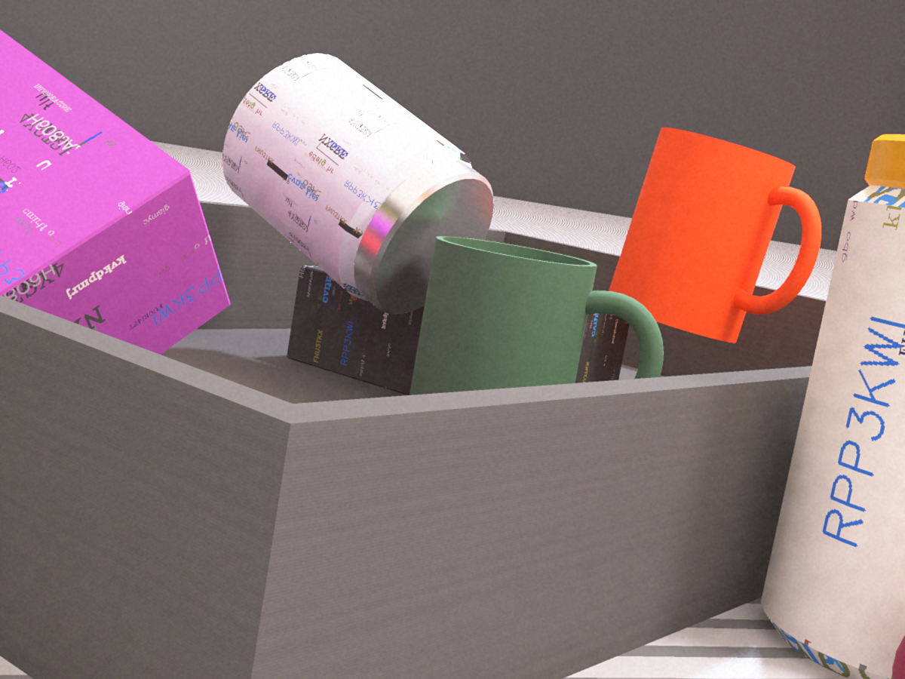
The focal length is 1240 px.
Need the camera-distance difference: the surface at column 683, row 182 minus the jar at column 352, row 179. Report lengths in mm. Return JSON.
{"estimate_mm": 120}

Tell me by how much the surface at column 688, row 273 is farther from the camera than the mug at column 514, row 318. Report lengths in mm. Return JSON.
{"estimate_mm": 159}

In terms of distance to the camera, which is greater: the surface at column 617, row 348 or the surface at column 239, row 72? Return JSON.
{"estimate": "surface at column 239, row 72"}

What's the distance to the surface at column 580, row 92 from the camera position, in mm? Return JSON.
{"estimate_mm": 4222}

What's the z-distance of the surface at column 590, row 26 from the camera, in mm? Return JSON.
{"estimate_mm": 4186}

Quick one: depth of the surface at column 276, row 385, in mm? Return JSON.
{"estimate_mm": 594}

